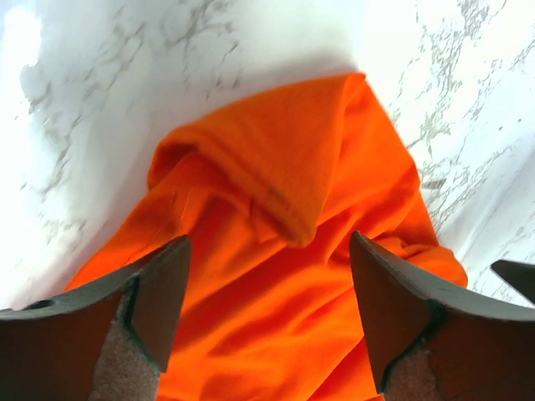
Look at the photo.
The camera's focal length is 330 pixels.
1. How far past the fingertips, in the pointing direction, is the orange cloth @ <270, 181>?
I'd say 0.014 metres.
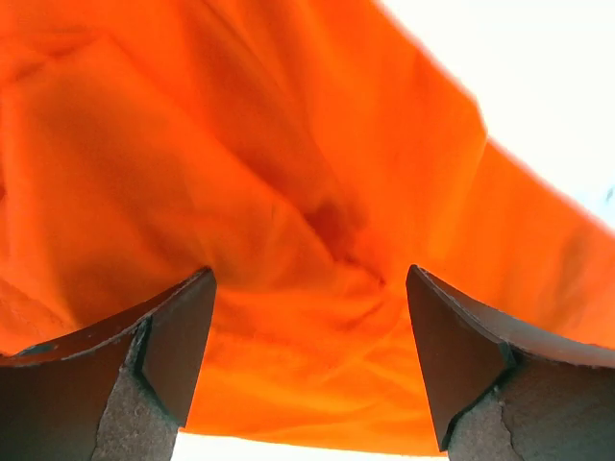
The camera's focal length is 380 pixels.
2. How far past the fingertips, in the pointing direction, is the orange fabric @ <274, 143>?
I'd say 0.043 metres.
